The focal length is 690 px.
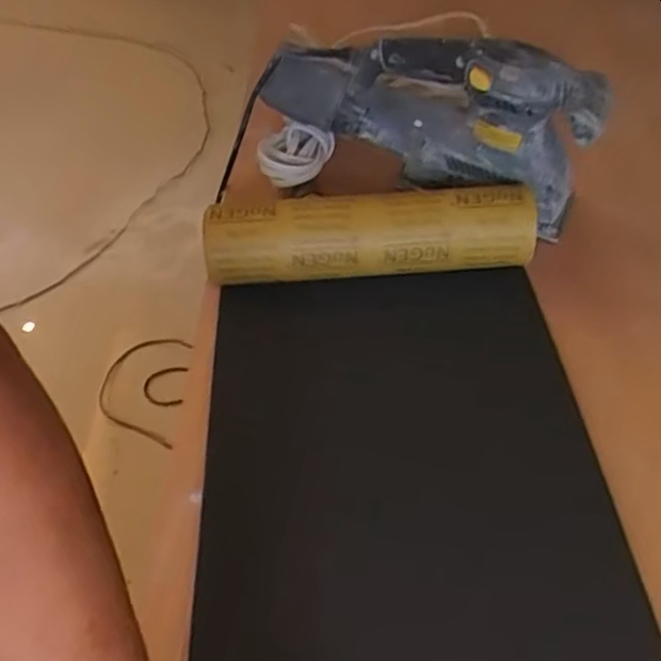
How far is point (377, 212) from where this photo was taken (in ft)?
2.084

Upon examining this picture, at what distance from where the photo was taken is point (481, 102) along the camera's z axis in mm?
613

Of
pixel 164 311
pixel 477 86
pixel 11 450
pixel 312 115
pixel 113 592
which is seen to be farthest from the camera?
pixel 164 311

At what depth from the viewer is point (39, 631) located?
0.857ft

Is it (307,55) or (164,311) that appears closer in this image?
(307,55)

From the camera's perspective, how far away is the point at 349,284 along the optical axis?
2.266ft

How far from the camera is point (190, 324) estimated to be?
5.274 ft

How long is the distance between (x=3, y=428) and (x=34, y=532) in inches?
1.63

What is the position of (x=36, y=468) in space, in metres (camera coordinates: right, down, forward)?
(-0.115, 0.054, 0.269)

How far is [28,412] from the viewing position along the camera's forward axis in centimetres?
27.7

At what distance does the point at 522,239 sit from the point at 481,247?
39 millimetres

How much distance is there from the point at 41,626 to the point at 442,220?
476 mm

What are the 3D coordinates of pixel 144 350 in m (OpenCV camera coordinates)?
(-0.441, 0.047, 1.630)

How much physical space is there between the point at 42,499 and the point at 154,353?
1395 millimetres

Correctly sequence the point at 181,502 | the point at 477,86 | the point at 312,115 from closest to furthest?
the point at 477,86
the point at 312,115
the point at 181,502

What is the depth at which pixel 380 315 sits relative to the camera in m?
0.689

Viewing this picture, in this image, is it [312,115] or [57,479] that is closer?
[57,479]

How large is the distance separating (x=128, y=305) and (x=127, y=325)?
6.3 cm

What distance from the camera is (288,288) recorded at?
703 mm

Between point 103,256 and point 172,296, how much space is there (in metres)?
0.255

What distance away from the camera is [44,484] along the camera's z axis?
27.0cm

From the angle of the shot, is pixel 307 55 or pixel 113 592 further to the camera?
pixel 307 55

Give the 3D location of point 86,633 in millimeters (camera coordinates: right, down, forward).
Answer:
(-96, 120, 272)
